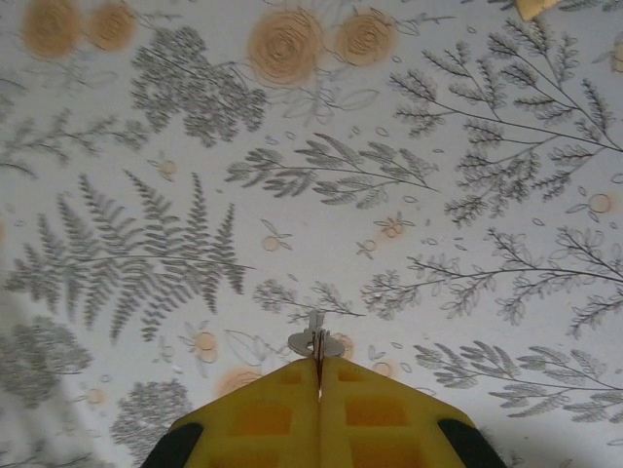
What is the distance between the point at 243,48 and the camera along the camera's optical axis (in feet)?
0.673

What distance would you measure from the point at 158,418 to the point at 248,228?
0.123m

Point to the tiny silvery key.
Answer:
(313, 340)

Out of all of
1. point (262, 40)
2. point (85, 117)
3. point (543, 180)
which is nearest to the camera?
point (543, 180)

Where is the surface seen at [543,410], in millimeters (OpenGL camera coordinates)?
(111, -85, -181)

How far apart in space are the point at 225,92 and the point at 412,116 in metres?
0.101

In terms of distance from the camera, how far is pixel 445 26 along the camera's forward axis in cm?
18.6

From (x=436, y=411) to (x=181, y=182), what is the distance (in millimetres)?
186

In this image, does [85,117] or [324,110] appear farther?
[85,117]

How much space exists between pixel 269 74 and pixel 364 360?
0.521 ft

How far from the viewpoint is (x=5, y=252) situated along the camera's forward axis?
23.5 centimetres

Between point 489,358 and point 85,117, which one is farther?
point 85,117

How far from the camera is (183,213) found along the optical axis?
213 mm

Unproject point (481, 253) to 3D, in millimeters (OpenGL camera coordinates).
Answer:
(82, -9, -185)

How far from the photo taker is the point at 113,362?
22.3 centimetres

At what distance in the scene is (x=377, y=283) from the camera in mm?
195

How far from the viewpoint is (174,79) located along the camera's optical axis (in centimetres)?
21.3

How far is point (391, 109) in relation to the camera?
0.192 metres
